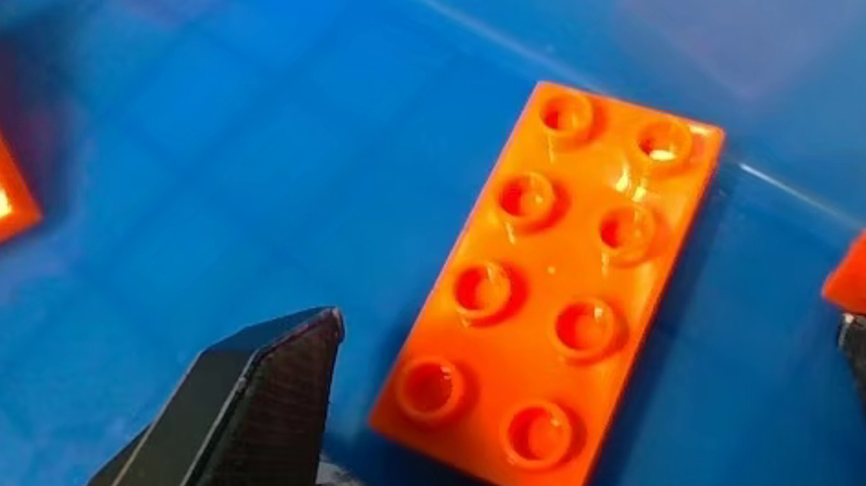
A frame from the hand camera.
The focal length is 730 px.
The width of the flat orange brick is 3.0 centimetres.
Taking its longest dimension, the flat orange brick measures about 6.1 centimetres.
